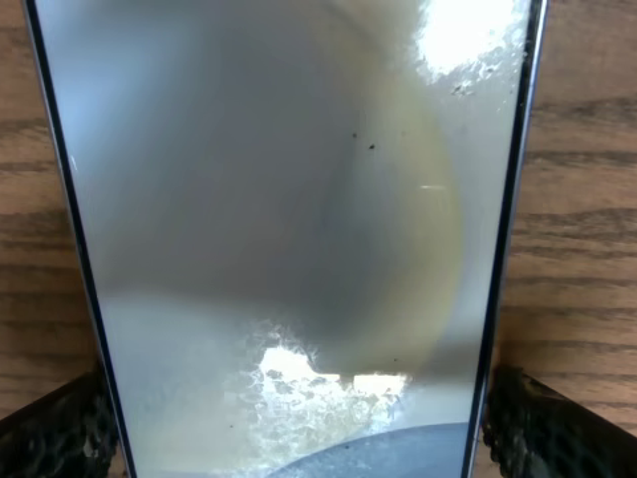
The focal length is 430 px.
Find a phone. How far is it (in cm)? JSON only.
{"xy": [289, 132], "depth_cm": 7.0}
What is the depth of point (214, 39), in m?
0.07
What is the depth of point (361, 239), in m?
0.08
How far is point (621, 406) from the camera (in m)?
0.10
